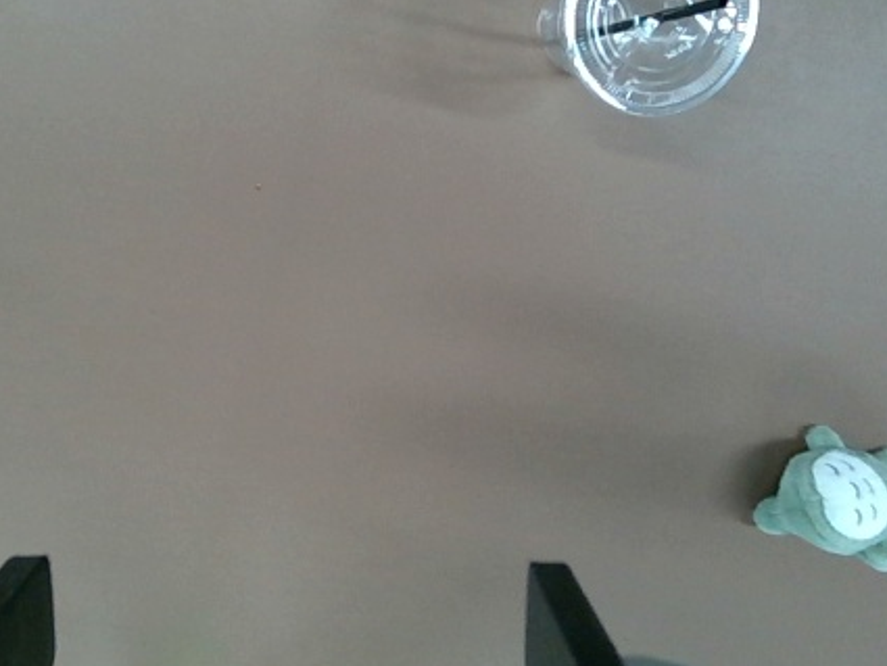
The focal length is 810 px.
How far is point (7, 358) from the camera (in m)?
0.60
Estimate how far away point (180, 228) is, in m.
0.58
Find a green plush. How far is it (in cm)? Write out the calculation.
Position in the image: (840, 497)
Edge pixels: (823, 549), (857, 450)
Span in pixels = sqrt((857 - 823)^2 + (549 - 450)^2) = 105 px
Physical span: about 7.6 cm
Depth = focal length * physical span / span in pixels = 810 * 7.6 / 105 = 58.6 cm
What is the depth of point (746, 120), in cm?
55.8
